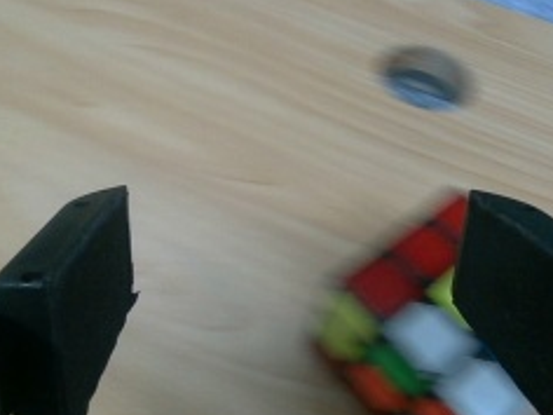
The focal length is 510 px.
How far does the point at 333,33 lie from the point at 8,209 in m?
0.193

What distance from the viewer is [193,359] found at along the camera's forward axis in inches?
7.14

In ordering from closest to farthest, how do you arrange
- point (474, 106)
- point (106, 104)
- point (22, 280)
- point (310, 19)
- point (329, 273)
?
point (22, 280)
point (329, 273)
point (106, 104)
point (474, 106)
point (310, 19)

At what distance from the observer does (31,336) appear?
6.8 centimetres

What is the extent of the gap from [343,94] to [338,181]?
56mm

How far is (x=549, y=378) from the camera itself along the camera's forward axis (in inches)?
3.20

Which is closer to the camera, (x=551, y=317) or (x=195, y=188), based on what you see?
(x=551, y=317)

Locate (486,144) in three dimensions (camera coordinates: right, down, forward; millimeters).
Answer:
(101, -31, 252)

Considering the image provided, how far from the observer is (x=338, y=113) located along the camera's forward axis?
0.254 metres

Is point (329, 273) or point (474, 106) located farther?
point (474, 106)

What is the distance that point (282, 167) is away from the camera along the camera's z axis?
23.2cm

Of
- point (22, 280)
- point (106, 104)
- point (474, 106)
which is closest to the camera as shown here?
point (22, 280)

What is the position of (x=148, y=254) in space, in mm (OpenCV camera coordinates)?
(-52, 19, 202)

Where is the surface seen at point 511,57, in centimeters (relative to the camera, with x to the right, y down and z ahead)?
(13.0, -8.4, 29.0)

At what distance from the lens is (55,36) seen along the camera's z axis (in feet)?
0.873

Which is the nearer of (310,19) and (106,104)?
(106,104)

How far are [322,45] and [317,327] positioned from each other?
0.529 ft

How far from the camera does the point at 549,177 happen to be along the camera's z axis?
0.805 ft

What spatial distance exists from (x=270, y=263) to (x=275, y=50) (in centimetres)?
12.9

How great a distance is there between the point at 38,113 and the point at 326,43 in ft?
0.513

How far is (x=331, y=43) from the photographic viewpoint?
28.3cm

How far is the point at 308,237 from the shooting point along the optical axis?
0.214m
